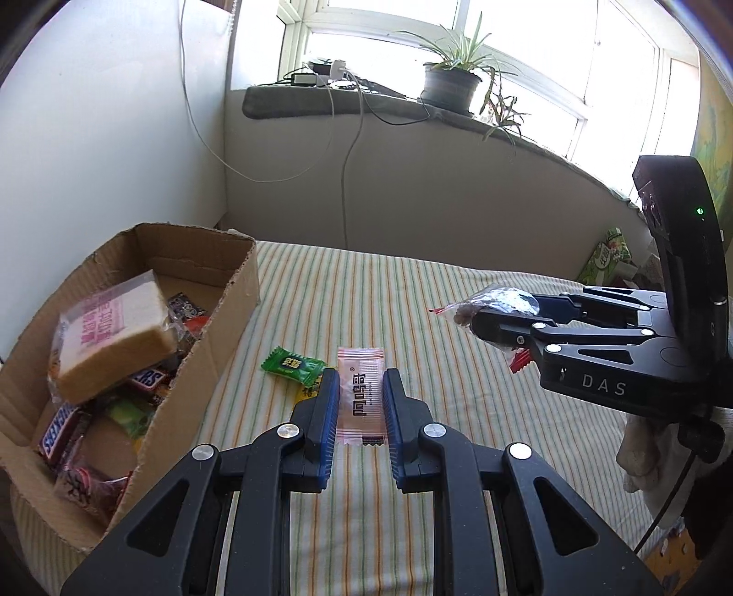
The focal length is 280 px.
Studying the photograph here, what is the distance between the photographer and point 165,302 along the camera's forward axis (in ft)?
0.563

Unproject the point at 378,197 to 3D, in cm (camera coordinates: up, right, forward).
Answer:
(24.8, 4.0, 61.7)

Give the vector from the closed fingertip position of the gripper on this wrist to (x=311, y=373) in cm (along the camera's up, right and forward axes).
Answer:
(-1.4, -3.5, 6.3)

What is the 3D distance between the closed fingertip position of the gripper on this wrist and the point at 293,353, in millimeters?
96

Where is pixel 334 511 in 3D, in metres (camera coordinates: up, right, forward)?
(-0.121, -0.015, 0.133)

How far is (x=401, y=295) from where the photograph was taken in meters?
0.291

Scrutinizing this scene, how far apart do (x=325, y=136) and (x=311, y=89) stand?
115 mm

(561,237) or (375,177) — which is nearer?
(375,177)

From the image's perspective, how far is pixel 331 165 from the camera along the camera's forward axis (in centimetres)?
56.6

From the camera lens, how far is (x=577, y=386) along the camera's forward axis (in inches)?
3.34

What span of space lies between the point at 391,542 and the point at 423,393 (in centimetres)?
11.6

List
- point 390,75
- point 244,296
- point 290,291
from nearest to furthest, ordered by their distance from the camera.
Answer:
point 244,296 → point 290,291 → point 390,75

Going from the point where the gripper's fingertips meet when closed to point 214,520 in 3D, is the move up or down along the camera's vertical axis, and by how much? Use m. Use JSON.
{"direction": "down", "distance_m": 0.018}

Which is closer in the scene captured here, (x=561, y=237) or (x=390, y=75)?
(x=561, y=237)

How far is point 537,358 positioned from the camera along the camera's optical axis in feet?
0.366

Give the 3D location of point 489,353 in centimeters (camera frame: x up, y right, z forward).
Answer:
(-4.7, 12.4, 24.8)

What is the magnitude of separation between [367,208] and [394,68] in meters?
0.908

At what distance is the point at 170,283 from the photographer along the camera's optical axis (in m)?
0.243

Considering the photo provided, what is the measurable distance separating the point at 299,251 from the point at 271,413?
7.81 inches

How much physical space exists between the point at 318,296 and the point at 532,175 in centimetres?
66.2

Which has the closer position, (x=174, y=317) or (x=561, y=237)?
(x=174, y=317)

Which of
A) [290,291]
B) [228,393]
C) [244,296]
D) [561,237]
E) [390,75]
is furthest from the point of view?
[390,75]

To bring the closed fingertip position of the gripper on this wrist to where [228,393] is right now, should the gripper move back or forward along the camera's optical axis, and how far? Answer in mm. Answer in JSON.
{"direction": "forward", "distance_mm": 50}

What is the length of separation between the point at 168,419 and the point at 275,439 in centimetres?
8.4

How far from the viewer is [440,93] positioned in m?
0.490

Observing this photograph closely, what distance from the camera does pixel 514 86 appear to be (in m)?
0.961

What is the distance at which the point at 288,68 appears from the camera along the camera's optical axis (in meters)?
0.867
